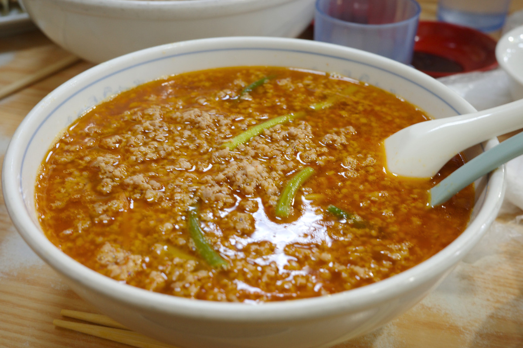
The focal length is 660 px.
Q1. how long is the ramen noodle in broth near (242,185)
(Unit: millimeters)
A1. ~187 millimeters

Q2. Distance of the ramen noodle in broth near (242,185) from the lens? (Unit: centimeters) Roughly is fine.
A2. ~28 centimeters

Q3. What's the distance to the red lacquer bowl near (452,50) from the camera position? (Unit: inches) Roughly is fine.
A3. ~19 inches

